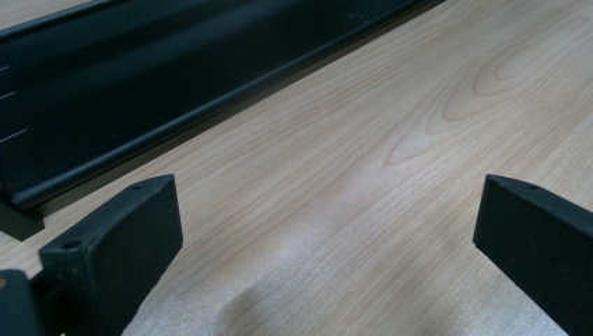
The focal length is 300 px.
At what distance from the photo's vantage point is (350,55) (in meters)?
0.240

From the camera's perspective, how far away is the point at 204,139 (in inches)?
7.44

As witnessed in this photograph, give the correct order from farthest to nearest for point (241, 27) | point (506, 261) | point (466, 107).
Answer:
point (241, 27) > point (466, 107) > point (506, 261)

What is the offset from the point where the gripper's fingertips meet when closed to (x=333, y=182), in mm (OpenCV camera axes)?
(10, 1, 53)

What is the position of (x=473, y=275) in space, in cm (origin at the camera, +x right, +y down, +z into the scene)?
(7.8, 4.7, 13.1)

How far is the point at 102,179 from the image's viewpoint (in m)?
0.168

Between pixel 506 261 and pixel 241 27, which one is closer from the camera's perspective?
pixel 506 261

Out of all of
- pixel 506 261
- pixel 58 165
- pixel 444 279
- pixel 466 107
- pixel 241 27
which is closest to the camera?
pixel 506 261

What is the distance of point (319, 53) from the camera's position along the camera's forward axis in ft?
0.737

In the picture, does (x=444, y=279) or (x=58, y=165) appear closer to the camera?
(x=444, y=279)

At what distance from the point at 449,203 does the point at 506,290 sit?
1.75 inches

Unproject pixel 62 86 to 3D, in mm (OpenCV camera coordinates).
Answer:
(-163, -57, 211)

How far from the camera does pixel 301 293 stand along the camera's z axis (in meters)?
0.130

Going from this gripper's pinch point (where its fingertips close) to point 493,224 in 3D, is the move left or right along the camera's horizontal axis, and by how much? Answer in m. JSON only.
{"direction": "right", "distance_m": 0.046}

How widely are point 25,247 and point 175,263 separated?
75 mm

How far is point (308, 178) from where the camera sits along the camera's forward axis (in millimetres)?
167

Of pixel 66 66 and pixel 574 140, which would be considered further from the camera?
pixel 66 66

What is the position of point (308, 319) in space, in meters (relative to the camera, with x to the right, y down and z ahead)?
(0.006, 0.062, 0.123)

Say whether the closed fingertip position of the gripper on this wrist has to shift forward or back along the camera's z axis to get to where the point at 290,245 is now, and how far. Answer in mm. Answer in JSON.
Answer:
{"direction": "forward", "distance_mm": 31}

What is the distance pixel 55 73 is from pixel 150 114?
10.0 centimetres

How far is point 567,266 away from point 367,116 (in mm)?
141

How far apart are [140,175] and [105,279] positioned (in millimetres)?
123

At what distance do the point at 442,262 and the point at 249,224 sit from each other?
91 mm

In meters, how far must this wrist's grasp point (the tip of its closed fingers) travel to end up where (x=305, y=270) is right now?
0.046

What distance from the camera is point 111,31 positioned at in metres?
0.258

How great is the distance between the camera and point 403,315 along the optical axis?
12.3cm

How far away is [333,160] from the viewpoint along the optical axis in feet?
0.572
